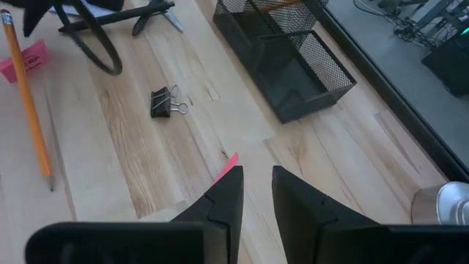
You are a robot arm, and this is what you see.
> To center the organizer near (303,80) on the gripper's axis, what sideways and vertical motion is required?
right by 9.3 cm; up by 0.4 cm
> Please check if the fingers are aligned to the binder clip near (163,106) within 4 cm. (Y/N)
N
